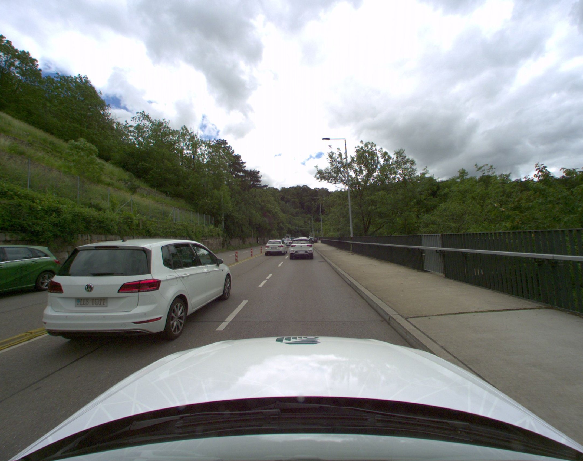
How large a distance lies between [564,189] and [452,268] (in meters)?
3.69

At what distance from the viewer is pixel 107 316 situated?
115 inches

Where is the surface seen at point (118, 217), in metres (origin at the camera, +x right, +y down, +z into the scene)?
(-10.94, -0.78, 16.71)

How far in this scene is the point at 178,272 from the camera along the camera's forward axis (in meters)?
4.33

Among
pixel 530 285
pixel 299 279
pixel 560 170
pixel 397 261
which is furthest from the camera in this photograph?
pixel 397 261

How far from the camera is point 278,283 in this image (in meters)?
9.33

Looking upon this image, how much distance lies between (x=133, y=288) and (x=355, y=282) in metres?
6.37

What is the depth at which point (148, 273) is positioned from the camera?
3.56 meters

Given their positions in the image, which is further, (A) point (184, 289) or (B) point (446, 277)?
(B) point (446, 277)

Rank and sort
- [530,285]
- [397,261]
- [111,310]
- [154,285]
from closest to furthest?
[111,310], [154,285], [530,285], [397,261]

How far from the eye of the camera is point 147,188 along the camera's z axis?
124 ft

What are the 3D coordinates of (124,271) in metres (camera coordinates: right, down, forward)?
(-2.01, 0.49, 3.16)

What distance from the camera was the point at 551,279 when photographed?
4418 millimetres

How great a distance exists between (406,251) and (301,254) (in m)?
8.95

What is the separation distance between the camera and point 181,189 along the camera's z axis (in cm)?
4105

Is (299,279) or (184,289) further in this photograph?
(299,279)

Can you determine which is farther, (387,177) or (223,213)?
(223,213)

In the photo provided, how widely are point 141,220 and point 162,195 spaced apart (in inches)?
937

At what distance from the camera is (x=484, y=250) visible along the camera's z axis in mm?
6038

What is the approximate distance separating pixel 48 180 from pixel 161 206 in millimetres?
14069

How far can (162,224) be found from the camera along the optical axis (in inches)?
915

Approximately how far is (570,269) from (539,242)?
649 mm

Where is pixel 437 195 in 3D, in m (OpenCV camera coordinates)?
(11.23, -2.66, 20.15)
